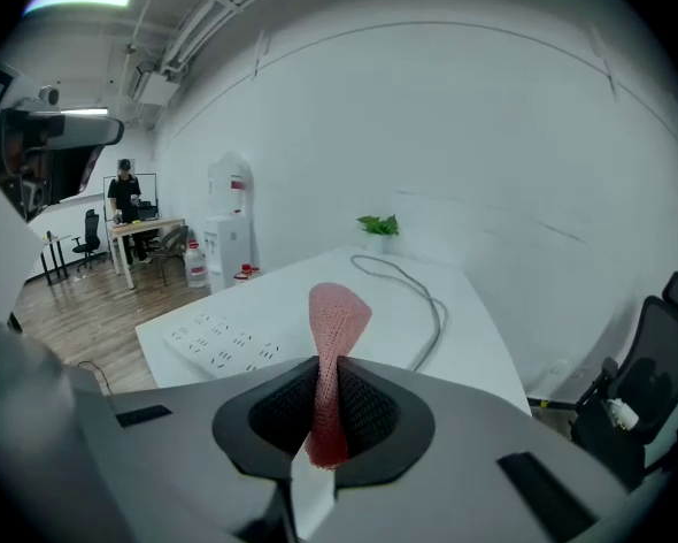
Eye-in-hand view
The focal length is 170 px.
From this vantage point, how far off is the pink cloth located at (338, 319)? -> Around 118 millimetres
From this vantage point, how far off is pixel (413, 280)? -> Around 551 millimetres
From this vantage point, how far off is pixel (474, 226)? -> Around 670 millimetres
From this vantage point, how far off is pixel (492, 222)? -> Around 626 millimetres
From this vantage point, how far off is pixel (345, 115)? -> Around 755 millimetres
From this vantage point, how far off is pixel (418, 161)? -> Around 692 millimetres
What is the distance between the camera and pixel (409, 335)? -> Around 291 millimetres
